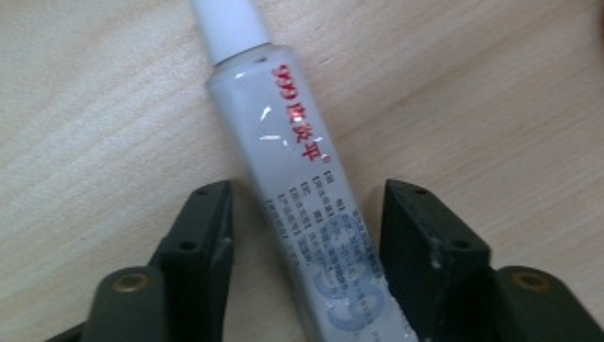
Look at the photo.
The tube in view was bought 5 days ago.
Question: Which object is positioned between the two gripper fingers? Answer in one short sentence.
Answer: A tube with printed writing is between the two gripper fingers.

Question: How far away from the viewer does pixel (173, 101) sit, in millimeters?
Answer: Estimated at 102 mm.

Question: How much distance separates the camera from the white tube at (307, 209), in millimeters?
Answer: Depth: 95 mm.

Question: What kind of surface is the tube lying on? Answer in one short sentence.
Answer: The tube is lying on a light wood-grain surface.

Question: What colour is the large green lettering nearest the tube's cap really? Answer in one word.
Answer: Red

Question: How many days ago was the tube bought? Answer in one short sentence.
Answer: The tube was bought 5 days ago.

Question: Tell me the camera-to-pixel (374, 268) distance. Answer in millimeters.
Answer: The camera is 89 mm from pixel (374, 268).

